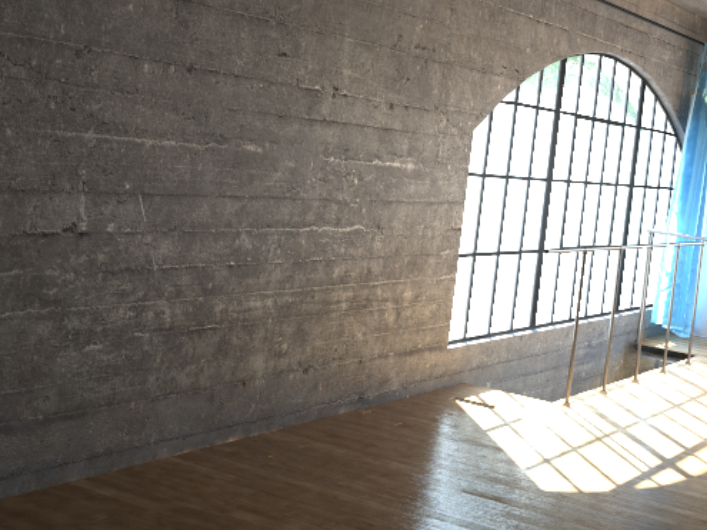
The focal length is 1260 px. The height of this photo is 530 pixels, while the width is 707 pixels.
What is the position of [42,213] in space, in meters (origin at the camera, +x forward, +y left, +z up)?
(4.10, 1.01, 0.17)

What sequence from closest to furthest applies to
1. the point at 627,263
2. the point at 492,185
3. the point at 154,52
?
1. the point at 154,52
2. the point at 627,263
3. the point at 492,185

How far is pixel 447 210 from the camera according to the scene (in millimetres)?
6538

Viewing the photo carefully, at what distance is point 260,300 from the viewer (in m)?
5.23

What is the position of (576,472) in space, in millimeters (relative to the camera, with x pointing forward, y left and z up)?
(5356, -931, -858)

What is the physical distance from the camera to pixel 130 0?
14.0ft

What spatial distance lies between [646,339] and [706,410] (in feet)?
8.43

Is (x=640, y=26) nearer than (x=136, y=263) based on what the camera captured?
No

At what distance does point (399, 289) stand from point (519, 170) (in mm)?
26310

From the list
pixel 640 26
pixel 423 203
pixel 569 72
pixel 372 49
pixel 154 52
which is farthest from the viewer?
pixel 569 72

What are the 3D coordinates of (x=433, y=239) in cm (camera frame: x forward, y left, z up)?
(645, -41, 13)

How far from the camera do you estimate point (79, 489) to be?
4362 millimetres

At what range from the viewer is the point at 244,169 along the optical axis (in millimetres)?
4990

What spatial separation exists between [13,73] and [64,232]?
58cm

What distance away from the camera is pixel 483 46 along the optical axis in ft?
21.7

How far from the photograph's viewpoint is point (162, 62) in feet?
14.7

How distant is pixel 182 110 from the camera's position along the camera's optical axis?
4607 millimetres

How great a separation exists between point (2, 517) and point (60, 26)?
1542mm

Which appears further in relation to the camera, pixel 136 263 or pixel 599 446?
pixel 599 446

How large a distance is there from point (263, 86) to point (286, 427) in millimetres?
1507

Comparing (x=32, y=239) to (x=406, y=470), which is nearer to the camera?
(x=32, y=239)

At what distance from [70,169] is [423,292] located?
265 centimetres

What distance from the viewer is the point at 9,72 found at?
3.88 m
